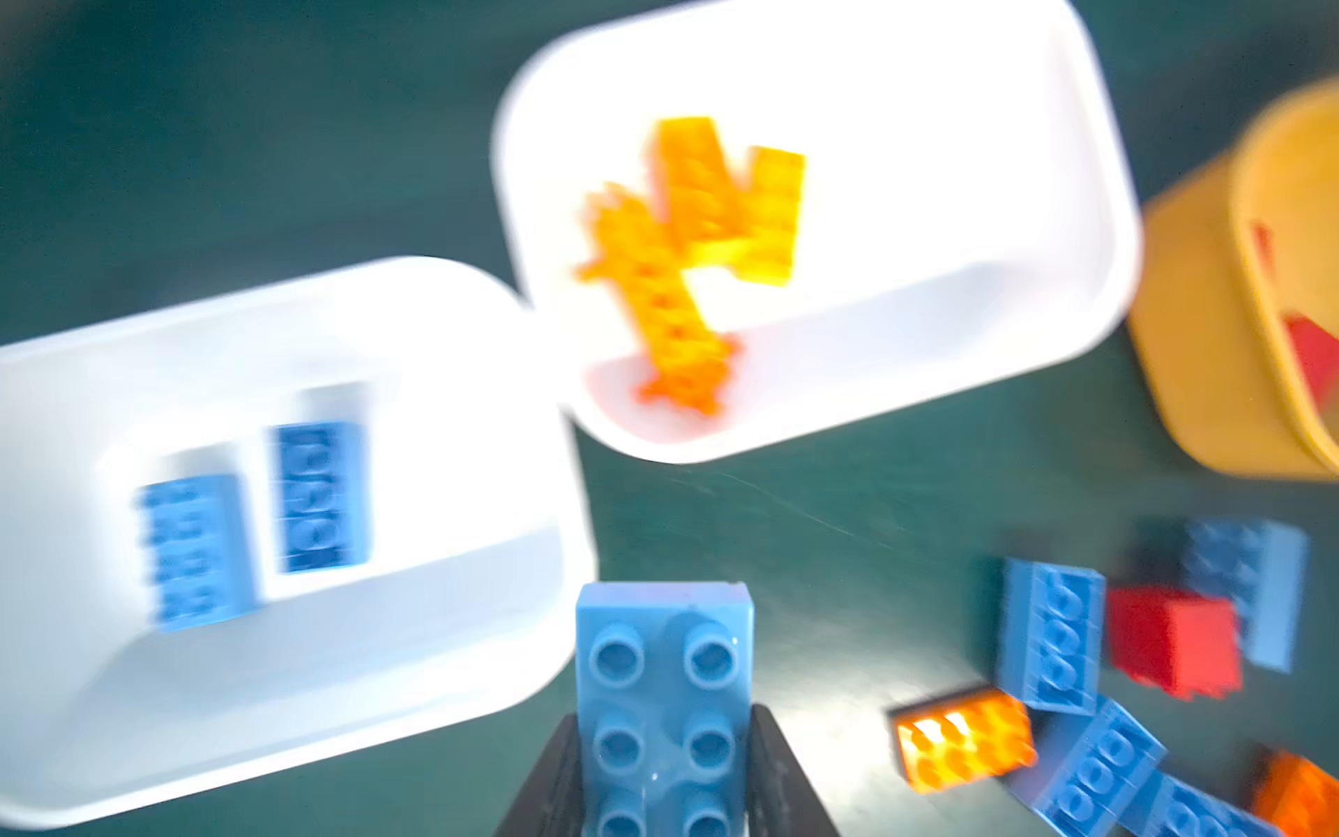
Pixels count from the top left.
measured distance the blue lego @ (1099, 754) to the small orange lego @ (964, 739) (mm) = 65
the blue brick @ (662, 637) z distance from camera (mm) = 79
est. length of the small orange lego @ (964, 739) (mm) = 67
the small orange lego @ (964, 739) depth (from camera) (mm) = 233
